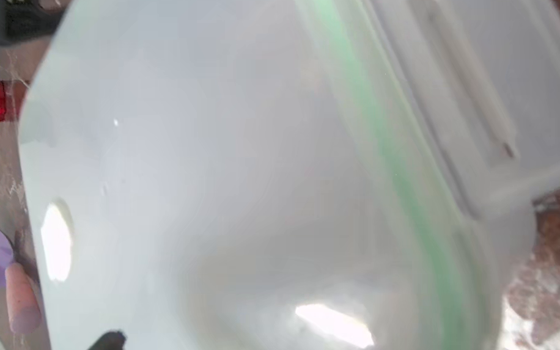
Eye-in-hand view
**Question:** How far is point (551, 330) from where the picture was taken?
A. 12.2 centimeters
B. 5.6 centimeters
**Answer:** A

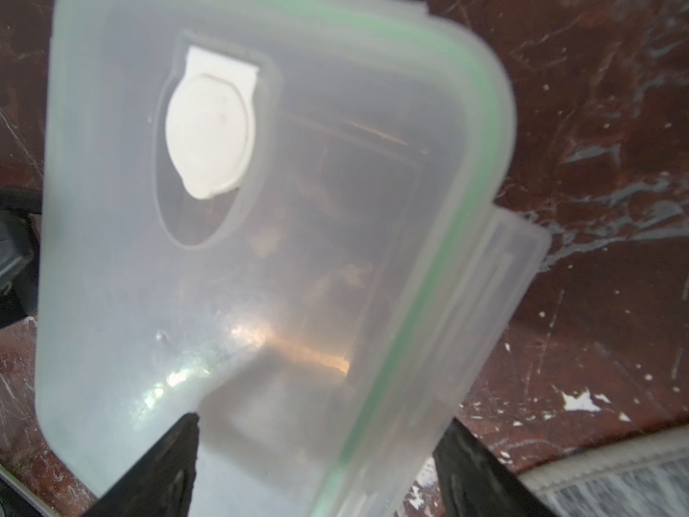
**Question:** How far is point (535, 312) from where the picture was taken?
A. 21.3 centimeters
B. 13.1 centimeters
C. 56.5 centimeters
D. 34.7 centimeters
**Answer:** B

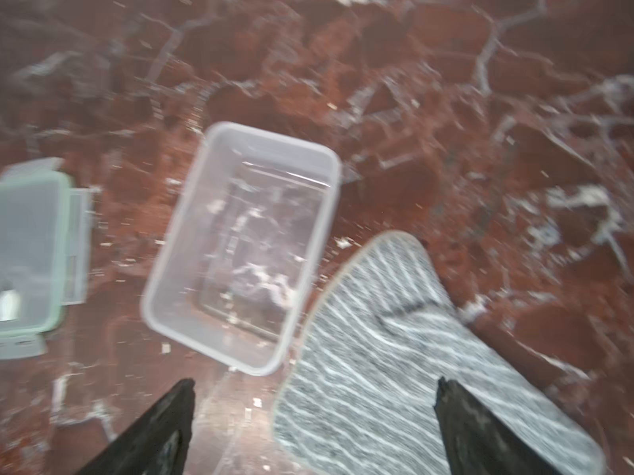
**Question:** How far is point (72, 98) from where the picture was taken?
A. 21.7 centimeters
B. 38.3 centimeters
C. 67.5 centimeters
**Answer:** B

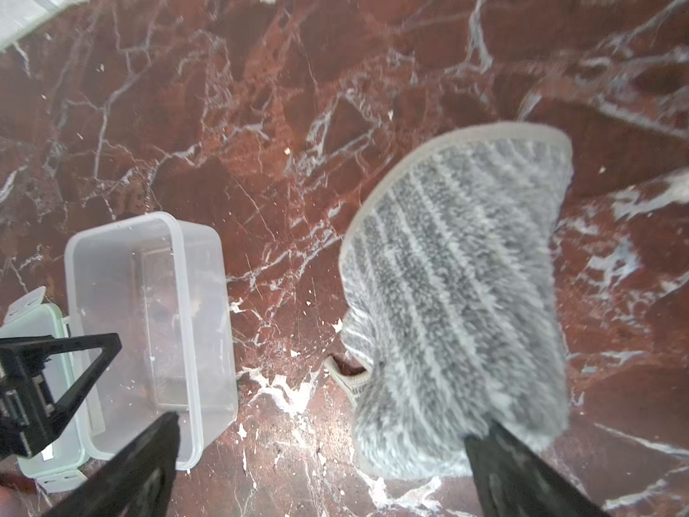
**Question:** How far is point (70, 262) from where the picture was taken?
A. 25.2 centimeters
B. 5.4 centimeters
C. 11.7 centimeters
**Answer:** A

